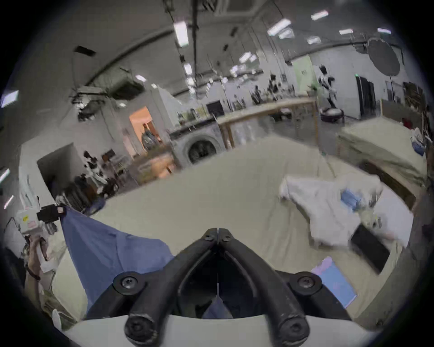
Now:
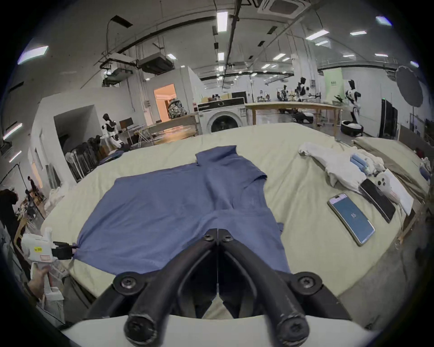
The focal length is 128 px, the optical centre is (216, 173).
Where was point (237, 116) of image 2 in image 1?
[212, 137]
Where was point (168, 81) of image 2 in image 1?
[141, 105]
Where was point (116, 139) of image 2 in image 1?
[101, 175]
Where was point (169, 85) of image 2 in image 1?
[143, 108]
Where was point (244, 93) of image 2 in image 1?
[218, 102]
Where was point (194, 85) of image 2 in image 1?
[167, 104]
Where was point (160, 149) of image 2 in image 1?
[139, 198]
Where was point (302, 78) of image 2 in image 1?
[272, 76]
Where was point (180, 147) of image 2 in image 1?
[157, 195]
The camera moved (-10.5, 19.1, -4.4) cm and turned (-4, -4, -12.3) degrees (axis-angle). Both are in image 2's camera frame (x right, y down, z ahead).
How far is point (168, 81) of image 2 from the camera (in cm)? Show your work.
Same point in image 1: (141, 105)
Lens distortion: too large to triangulate
Depth by eye: about 504.2 cm
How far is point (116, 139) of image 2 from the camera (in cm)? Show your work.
Same point in image 1: (101, 175)
Lens distortion: too large to triangulate
Depth by eye: about 308.3 cm
